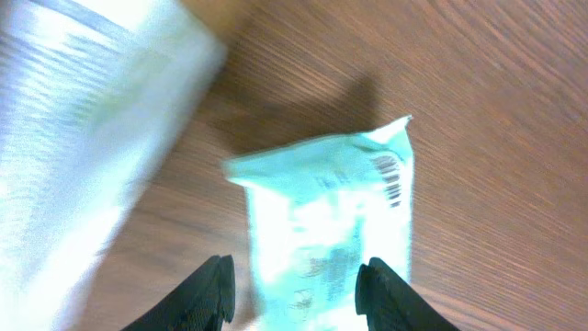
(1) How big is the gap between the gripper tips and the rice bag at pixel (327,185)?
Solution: 3.2 centimeters
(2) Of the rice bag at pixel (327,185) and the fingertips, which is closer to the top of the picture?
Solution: the rice bag at pixel (327,185)
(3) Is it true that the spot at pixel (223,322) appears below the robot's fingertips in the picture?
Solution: yes
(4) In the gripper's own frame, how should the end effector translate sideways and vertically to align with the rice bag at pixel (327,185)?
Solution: right: 1.3 centimeters, up: 2.1 centimeters
